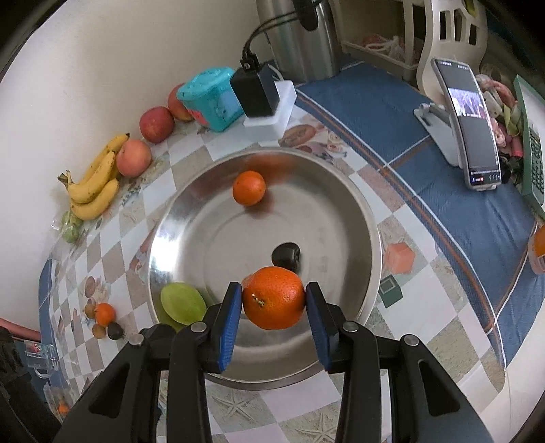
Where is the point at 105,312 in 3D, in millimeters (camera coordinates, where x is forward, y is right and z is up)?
(212, -237, -111)

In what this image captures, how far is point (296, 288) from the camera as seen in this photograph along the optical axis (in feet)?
0.381

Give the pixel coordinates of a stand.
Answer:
[440, 135]

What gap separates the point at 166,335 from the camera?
0.118 m

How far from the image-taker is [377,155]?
0.207 metres

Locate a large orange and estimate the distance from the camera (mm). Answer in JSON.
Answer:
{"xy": [273, 297], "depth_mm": 112}

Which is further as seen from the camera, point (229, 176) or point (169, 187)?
point (169, 187)

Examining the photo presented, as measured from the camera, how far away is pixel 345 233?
0.181 m

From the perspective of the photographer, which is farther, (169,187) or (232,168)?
(169,187)

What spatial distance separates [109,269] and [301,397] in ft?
1.094

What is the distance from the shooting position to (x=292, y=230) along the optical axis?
0.673ft

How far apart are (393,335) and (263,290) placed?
0.418 ft

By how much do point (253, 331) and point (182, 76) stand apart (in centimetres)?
48.0

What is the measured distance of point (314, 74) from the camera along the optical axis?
0.287 meters

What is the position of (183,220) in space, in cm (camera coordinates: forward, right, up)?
(23.3, -10.5, 1.6)

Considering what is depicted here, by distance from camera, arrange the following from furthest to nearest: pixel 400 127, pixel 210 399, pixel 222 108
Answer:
1. pixel 222 108
2. pixel 400 127
3. pixel 210 399

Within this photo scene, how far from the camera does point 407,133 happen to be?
0.206 metres

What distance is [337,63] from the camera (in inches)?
10.84

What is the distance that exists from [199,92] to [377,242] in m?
0.278
